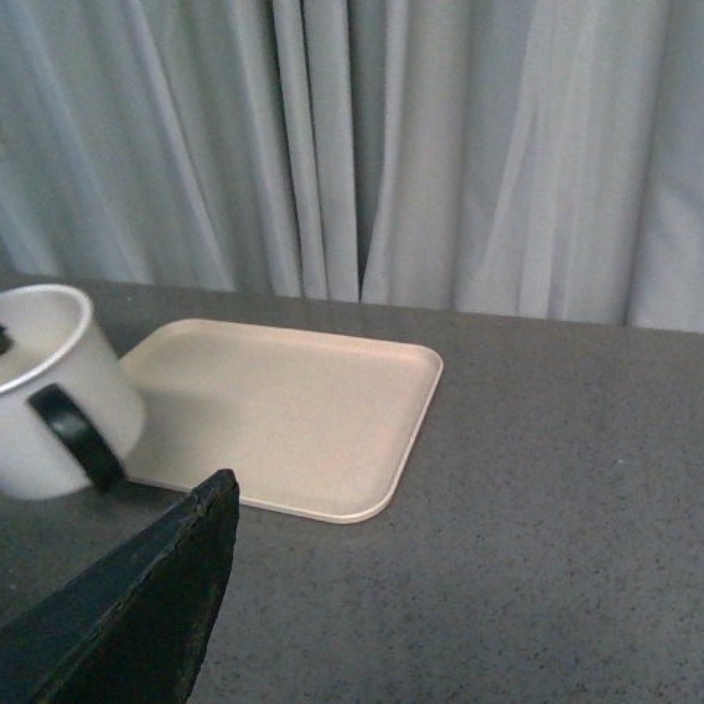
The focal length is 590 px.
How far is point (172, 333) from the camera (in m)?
0.63
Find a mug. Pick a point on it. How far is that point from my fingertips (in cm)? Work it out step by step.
Where the fingertips would meet: pixel (479, 490), depth ≈ 10.0 cm
Mug: pixel (53, 409), depth ≈ 30.6 cm
Forward = object depth − fingertip depth = 30.6 − 10.0 = 20.6 cm
Right of the fingertips ≈ -20.8 cm
Down from the fingertips ≈ 0.4 cm
Straight-line distance = √(forward² + right² + down²) = √(20.6² + (-20.8)² + 0.4²) = 29.3 cm
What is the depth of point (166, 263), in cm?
74.8
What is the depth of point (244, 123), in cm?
60.4
